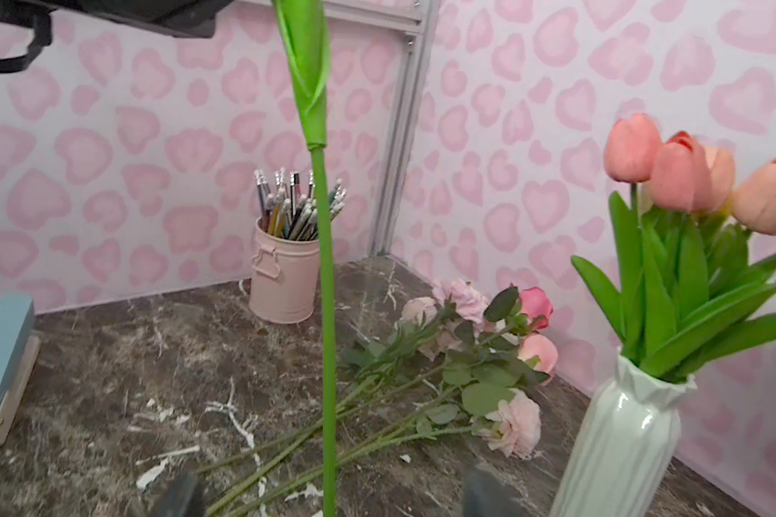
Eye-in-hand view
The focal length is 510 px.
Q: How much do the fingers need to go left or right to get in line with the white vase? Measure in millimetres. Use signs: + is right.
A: +213
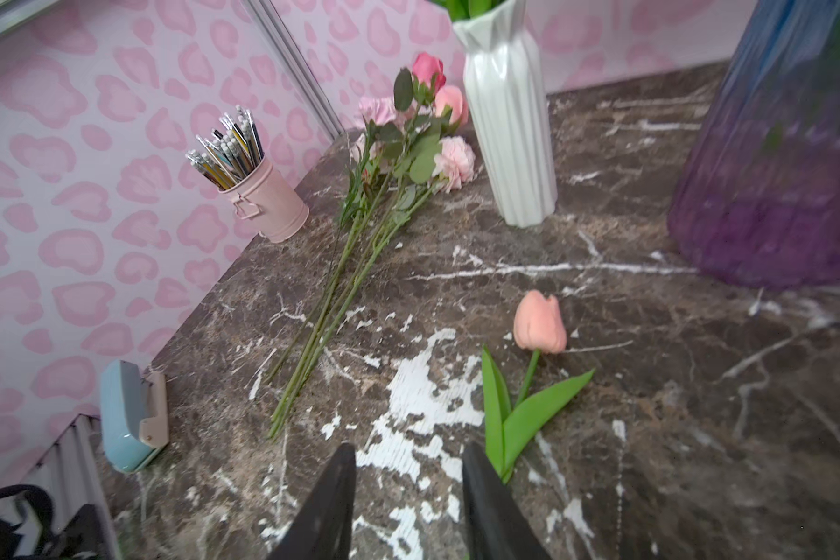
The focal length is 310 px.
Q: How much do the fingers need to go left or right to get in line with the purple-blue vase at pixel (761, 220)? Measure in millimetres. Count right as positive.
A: +202
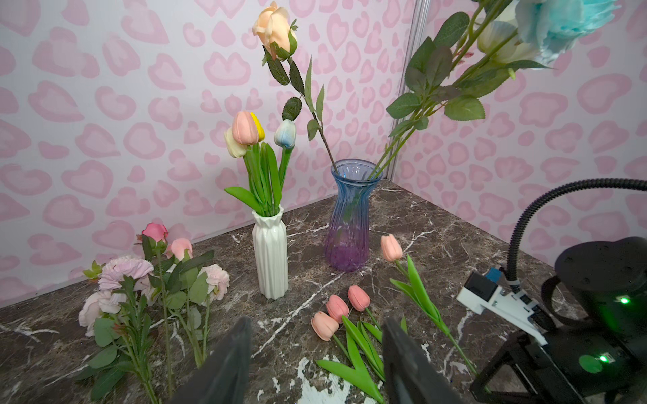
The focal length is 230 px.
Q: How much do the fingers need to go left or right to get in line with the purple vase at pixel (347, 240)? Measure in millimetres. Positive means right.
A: +65
